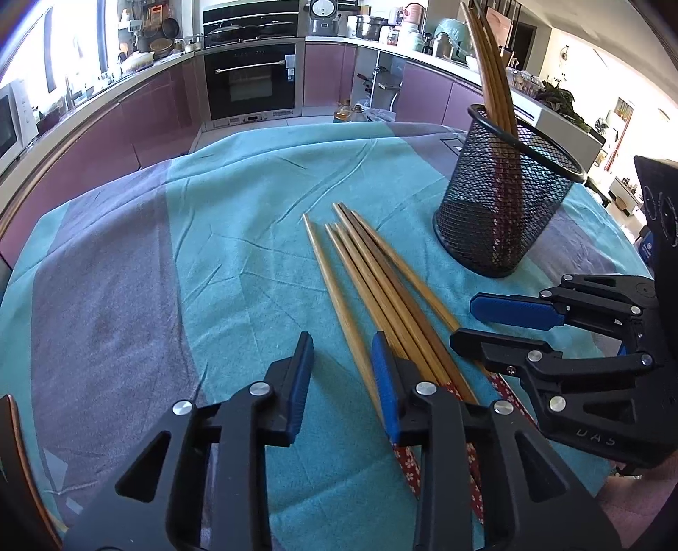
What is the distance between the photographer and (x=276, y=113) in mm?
1952

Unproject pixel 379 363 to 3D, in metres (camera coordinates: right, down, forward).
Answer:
(0.015, 0.035, 0.100)

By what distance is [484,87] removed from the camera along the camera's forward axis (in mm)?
125

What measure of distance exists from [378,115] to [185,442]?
1.764 m

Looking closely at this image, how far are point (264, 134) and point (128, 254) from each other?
0.181 m

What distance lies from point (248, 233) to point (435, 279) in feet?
0.416

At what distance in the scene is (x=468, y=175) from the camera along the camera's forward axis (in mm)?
141

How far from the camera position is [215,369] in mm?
113

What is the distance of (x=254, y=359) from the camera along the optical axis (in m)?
0.119

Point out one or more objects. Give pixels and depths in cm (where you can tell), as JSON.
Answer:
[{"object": "black mesh cup", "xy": [504, 199]}, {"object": "oven", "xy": [250, 80], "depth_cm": 162.0}]

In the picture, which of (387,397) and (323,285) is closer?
(387,397)

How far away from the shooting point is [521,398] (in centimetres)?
11.2

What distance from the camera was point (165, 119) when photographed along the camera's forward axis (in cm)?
99.0

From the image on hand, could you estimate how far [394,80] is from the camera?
123.5 cm

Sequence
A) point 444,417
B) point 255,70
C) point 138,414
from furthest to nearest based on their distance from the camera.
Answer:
point 255,70 → point 138,414 → point 444,417

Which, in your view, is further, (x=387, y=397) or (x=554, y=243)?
(x=554, y=243)

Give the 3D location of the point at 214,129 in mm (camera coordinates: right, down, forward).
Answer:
(-1130, -1279, 1849)

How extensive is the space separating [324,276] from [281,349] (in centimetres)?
5.0
